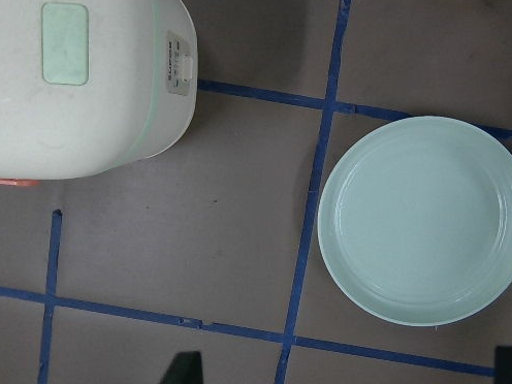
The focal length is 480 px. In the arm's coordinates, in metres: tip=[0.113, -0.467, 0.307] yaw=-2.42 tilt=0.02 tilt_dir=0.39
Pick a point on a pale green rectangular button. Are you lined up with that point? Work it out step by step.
Pale green rectangular button: pixel (65, 62)
Spot straight below the gripper: (330, 220)
Offset right in the image ≈ -0.153 m
Offset up in the image ≈ 0.120 m
Image right, in the arm's axes = (cos(yaw), sin(yaw)) = (cos(-2.42), sin(-2.42)) = (-0.751, -0.661)
Image up, in the arm's axes = (-sin(yaw), cos(yaw)) = (0.661, -0.751)
Move = offset right × image right + offset up × image up = -0.153 × (-0.751, -0.661) + 0.120 × (0.661, -0.751) = (0.194, 0.011) m
Goal = tip + move = (0.113, -0.467) + (0.194, 0.011) = (0.307, -0.456) m
Length of the move = √(0.194² + 0.011²) = 0.194 m
Lined up (within 0.02 m)? 0.194 ≥ 0.02, so no
